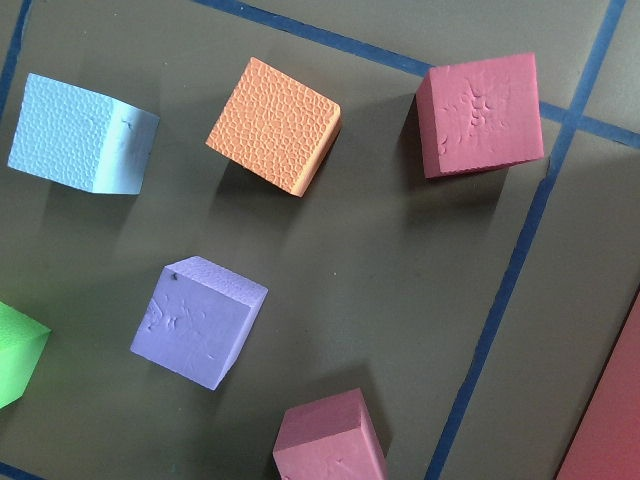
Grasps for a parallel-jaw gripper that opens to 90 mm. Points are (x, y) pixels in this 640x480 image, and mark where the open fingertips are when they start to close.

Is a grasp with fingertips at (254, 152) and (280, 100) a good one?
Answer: No

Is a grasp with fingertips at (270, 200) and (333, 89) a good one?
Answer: Yes

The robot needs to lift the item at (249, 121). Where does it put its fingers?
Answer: [[235, 183], [304, 70]]

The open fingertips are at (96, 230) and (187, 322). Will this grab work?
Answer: No

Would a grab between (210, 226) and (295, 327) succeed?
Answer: No

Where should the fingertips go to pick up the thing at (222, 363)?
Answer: [[152, 291], [259, 343]]

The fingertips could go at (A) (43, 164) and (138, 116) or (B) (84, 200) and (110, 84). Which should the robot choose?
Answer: B

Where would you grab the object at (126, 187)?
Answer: [[73, 193], [106, 86]]

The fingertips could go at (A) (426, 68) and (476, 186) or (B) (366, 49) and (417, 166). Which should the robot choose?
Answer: A

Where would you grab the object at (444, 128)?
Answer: [[466, 59], [476, 186]]

